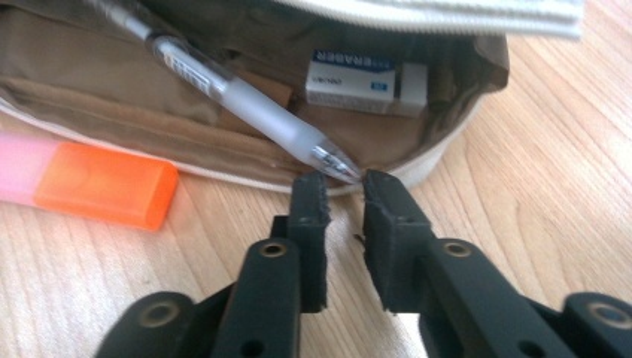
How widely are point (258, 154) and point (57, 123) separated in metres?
0.079

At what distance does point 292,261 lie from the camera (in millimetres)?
63

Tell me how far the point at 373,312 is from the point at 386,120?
0.228ft

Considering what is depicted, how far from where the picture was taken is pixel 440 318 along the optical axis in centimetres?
6.2

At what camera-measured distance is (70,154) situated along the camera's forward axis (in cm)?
11.2

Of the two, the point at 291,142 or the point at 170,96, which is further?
the point at 170,96

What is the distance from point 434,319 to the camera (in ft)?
0.213

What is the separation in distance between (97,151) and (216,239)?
0.170ft

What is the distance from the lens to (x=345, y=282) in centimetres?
11.3

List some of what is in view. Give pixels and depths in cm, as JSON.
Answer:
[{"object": "pen", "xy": [246, 105], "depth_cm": 11.4}, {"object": "orange highlighter", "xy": [90, 182], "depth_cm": 10.8}]

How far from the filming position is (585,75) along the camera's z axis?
14.3cm

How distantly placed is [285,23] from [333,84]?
42 mm

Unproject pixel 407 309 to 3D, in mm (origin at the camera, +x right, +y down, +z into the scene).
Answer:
(22, 31, 75)

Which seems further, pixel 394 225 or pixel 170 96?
pixel 170 96

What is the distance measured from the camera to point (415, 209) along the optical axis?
0.247 ft

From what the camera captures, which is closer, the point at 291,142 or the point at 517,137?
the point at 291,142

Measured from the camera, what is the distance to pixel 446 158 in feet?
0.422

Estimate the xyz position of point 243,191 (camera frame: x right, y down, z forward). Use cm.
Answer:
(-2.7, 0.5, 12.3)
